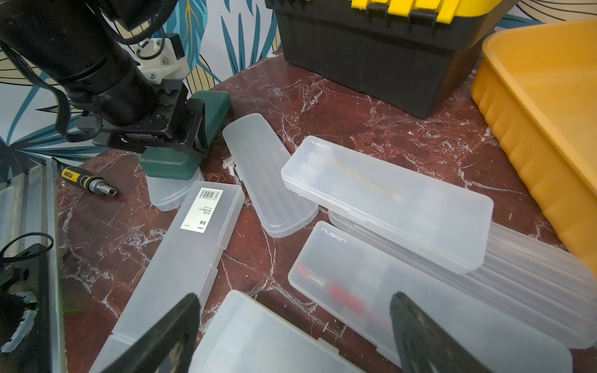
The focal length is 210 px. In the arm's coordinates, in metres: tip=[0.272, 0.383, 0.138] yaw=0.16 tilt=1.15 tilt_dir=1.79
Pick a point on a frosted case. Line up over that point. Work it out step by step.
Frosted case: at (168, 193)
Spot straight below the gripper: (312, 334)
Gap right in the picture ≈ -0.194 m
Gap up in the picture ≈ 0.153 m
Picture right, in the arm's axes = (cos(yaw), sin(yaw)) = (cos(0.16), sin(0.16)) = (0.987, 0.159)
Picture up, in the arm's axes = (-sin(yaw), cos(yaw)) = (-0.159, 0.987)
Move = gap right × picture right + gap up × picture up = -0.194 × (0.987, 0.159) + 0.153 × (-0.159, 0.987) = (-0.216, 0.120) m
Goal = tip + move = (0.272, 0.383) + (-0.216, 0.120) = (0.056, 0.503) m
Distance to move = √((-0.216)² + 0.120²) = 0.247 m
Lined up before moving (within 0.02 m)? 0.247 ≥ 0.02, so no
